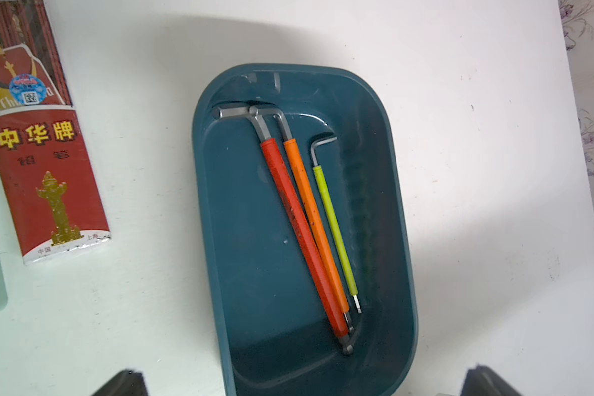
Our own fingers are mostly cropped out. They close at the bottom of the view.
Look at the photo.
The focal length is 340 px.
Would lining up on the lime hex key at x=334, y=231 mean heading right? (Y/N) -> Y.
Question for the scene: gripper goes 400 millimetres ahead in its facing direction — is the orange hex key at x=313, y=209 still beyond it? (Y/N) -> N.
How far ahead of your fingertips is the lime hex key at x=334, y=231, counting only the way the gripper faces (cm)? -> Around 21.1 centimetres.
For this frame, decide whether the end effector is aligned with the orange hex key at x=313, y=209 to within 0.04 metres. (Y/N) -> N.
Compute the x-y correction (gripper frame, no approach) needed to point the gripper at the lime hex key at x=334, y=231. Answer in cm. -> Right: 2.8 centimetres / down: 8.8 centimetres.
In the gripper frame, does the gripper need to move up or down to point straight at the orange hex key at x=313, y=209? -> Down.
